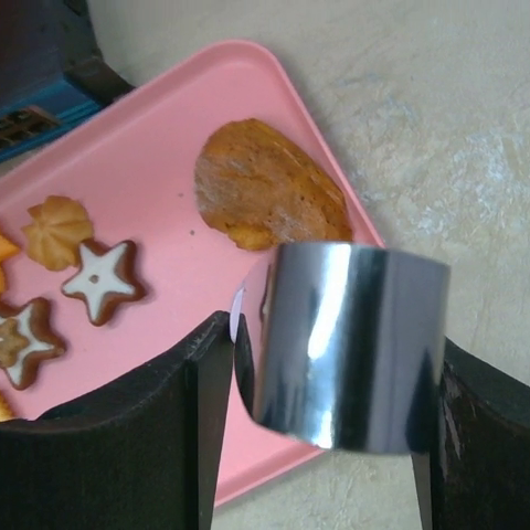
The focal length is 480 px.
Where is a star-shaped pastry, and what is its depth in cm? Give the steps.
Position in the image: (106, 286)
Edges: (103, 246), (103, 324)
Size in pixels = 324 - 246 = 78 px
Real size ~ 4.3 cm
Depth = focal length * real size / size in pixels = 480 * 4.3 / 78 = 26.5 cm
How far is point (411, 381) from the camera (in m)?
0.099
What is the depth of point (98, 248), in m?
0.268
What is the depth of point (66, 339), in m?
0.269
